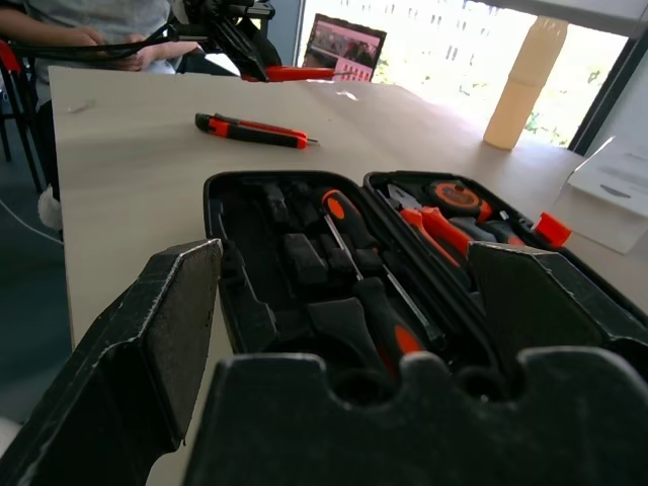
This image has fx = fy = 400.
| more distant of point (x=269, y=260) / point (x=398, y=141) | Point (x=398, y=141). |
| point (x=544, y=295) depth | 6.9 centimeters. |
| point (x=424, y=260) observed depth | 27.5 centimeters. |
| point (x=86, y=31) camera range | 98.8 centimeters. |
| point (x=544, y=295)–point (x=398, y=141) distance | 52.5 centimeters. |
